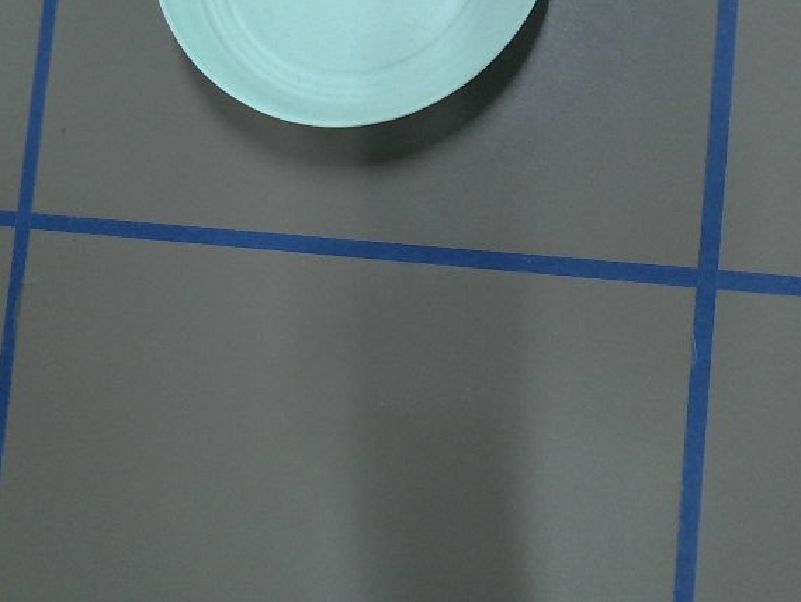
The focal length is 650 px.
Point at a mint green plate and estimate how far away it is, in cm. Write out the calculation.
Pixel: (325, 26)
Edge pixels: (170, 26), (519, 26)
Size in the image = 519 - 170 = 349 px
Physical size ≈ 19.6 cm
Distance from the camera = focal length · physical size / size in the image = 650 · 19.6 / 349 = 36.5 cm
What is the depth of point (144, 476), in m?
0.396
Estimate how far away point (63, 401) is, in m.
0.406
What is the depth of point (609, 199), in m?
0.357
